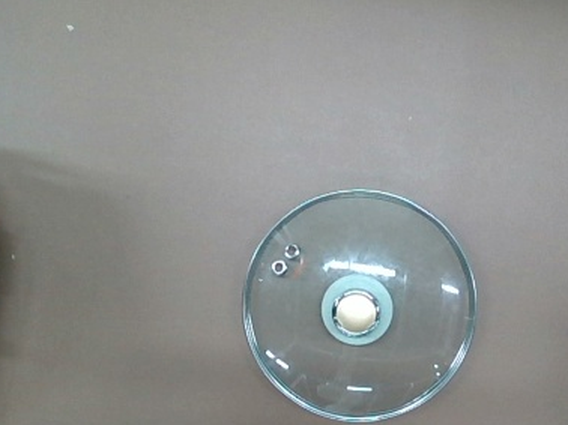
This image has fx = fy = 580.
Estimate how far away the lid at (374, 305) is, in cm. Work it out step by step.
True span ≈ 24.0 cm
Opposite edges: (244, 305), (475, 305)
Span in the image = 475 - 244 = 231 px
Distance from the camera = focal length * true span / span in the image = 580 * 24.0 / 231 = 60.3 cm
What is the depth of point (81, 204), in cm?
60.8
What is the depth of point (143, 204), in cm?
60.5
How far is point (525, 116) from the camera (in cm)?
58.7
